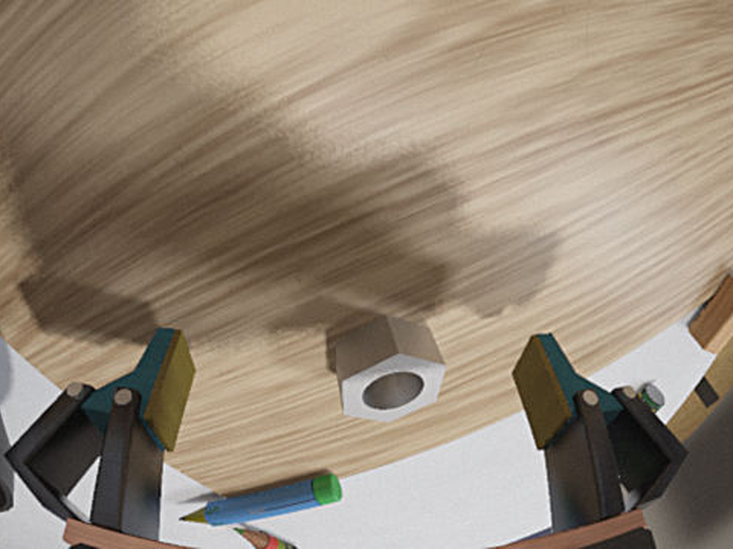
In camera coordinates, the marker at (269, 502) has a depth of 18.0 cm.
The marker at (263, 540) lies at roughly 23.5 cm from the camera.
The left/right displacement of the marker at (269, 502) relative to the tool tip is 4.0 cm left.
